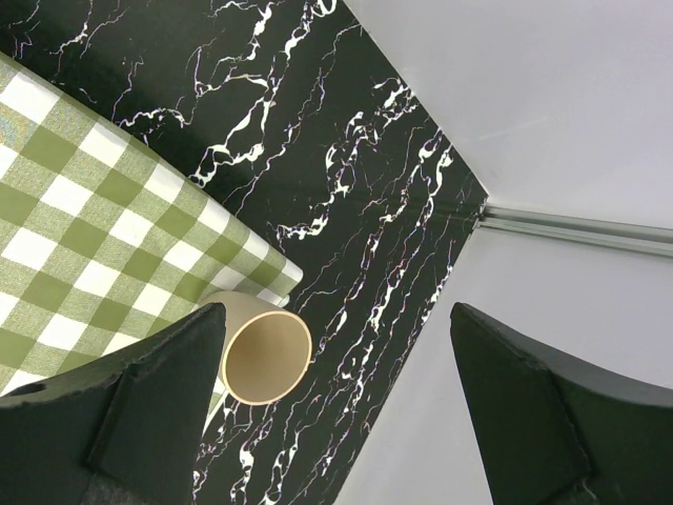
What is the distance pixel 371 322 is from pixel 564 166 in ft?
0.992

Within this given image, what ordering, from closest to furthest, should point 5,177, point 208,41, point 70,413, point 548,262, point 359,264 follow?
1. point 70,413
2. point 5,177
3. point 208,41
4. point 359,264
5. point 548,262

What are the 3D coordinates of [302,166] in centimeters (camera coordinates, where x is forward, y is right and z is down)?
(43.1, -4.0, -9.4)

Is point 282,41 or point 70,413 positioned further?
point 282,41

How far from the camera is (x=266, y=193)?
1.354 ft

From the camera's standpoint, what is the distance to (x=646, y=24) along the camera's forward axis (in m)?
0.292

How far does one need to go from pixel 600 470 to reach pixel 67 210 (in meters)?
0.348

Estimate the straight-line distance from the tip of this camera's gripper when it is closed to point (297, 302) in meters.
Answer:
0.318

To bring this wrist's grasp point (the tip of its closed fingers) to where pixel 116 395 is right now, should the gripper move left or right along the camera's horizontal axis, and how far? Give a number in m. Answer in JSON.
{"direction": "left", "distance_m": 0.041}

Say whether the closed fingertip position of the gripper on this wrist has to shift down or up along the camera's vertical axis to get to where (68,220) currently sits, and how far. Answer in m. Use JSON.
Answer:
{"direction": "up", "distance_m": 0.047}

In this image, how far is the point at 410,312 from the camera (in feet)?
1.918

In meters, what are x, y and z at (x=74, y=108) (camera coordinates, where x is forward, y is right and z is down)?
(0.286, -0.187, -0.104)

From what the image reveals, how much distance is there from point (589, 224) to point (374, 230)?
0.989ft

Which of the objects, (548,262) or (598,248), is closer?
(598,248)

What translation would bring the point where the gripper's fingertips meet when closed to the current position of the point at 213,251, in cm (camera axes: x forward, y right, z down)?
(22.3, -11.3, -2.4)

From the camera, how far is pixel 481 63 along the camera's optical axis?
40.7 cm

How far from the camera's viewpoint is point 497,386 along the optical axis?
0.106 meters

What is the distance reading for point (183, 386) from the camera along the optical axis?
10.9cm

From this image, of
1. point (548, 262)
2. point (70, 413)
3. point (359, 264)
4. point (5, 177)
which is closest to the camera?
point (70, 413)

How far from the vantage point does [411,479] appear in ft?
1.841

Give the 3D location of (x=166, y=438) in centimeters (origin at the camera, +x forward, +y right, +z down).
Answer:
(9.9, -4.2, 4.4)

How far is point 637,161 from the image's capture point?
16.40 inches

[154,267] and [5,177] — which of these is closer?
[5,177]

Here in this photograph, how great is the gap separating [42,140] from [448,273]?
51.1 centimetres

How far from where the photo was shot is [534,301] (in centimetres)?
57.6

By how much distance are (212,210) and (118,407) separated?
298mm

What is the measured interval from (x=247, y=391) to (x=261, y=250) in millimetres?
131
